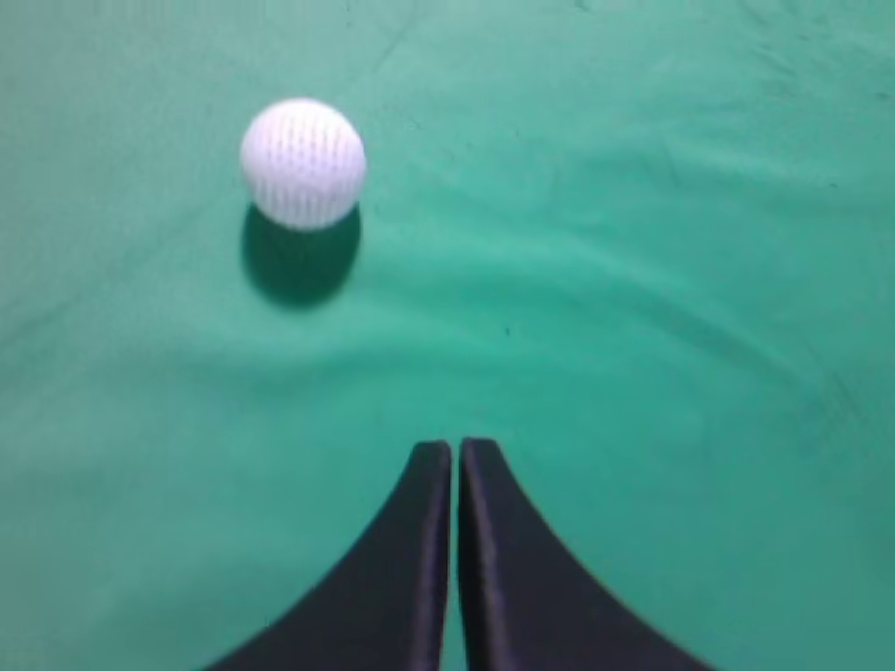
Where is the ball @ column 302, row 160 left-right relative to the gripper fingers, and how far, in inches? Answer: Left: 2 in.
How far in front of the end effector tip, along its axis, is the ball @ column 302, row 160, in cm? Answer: Approximately 11 cm.
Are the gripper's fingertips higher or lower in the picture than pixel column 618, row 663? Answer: Higher.
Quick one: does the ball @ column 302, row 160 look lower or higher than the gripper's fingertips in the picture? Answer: Higher.
